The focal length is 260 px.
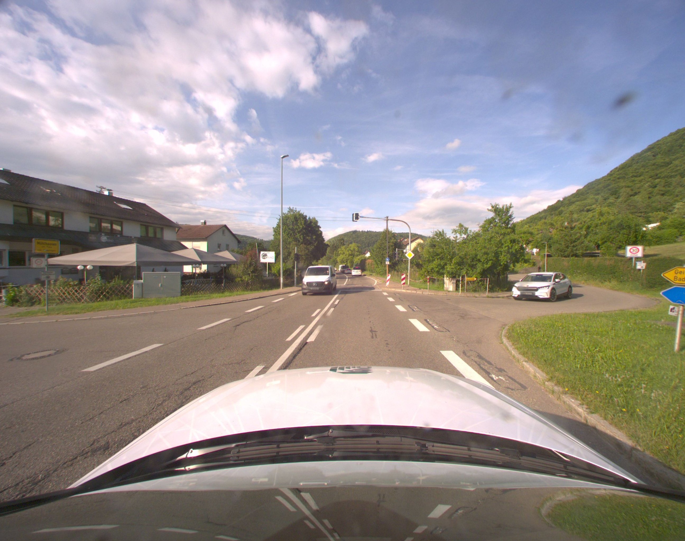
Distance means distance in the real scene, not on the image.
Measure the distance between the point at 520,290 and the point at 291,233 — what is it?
53327 mm

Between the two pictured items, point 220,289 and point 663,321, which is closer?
point 663,321

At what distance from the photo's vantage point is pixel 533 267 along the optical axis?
43520 millimetres

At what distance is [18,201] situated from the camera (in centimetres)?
1903

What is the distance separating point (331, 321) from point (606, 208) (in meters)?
62.6

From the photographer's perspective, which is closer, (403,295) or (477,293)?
(403,295)

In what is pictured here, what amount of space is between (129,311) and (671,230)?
75.6 metres

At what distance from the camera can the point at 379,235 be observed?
45795 mm

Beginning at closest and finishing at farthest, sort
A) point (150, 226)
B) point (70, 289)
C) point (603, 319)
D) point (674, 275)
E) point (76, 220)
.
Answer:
1. point (603, 319)
2. point (70, 289)
3. point (674, 275)
4. point (76, 220)
5. point (150, 226)

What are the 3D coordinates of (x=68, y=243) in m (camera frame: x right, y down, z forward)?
(-22.80, -2.09, 20.95)

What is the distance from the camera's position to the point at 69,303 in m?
14.2

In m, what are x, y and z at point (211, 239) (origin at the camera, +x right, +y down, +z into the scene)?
(-22.59, -4.85, 42.51)

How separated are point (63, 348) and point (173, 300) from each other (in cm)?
849

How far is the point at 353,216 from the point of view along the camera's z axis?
22.5 meters

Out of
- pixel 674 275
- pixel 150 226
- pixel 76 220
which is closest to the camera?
pixel 674 275

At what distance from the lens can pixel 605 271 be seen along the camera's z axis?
23.6 meters

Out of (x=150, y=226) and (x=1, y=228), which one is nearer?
(x=1, y=228)

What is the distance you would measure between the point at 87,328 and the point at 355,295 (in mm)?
10995

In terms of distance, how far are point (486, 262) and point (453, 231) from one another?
143 inches

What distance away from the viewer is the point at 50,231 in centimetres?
2093

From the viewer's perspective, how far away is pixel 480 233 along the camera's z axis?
64.2ft

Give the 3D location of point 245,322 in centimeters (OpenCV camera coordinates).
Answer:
(-314, 164, 789)

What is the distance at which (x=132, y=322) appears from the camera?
873 cm
